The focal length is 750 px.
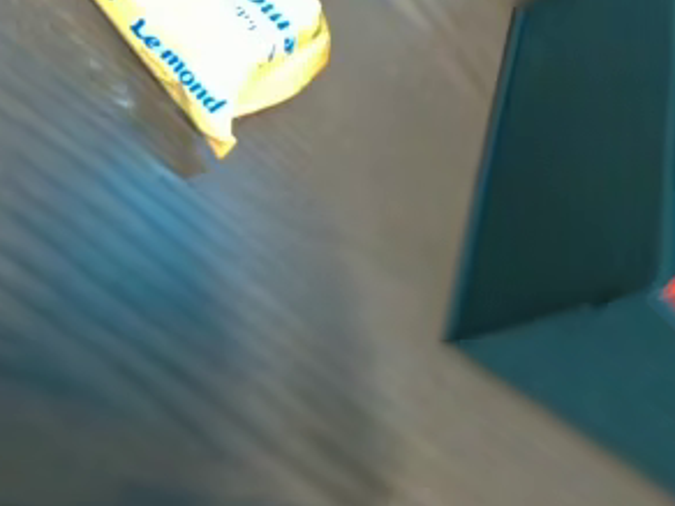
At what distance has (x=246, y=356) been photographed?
0.205 metres

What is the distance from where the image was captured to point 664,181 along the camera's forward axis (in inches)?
8.39

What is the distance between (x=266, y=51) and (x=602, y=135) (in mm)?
115

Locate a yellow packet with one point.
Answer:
(190, 1)

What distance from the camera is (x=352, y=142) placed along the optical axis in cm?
25.6

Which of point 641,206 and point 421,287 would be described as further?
point 421,287

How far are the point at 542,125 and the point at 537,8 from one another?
8.4 centimetres

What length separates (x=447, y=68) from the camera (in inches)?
11.93

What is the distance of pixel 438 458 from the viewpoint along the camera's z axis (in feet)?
0.782

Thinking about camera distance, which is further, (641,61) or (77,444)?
(641,61)

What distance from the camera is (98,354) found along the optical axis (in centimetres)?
18.0

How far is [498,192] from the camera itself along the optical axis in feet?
0.918

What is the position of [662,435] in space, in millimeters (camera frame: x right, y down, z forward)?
(122, 68, 268)

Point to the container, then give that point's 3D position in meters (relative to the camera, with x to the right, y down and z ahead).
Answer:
[641, 243], at (0.086, -0.003, 0.206)

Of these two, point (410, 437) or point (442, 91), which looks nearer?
point (410, 437)

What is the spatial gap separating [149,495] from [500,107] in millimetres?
211

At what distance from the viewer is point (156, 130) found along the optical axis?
0.686 feet

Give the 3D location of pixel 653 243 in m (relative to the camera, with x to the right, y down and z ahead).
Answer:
(0.088, -0.003, 0.203)

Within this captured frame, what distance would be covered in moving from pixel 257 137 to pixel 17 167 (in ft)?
0.235
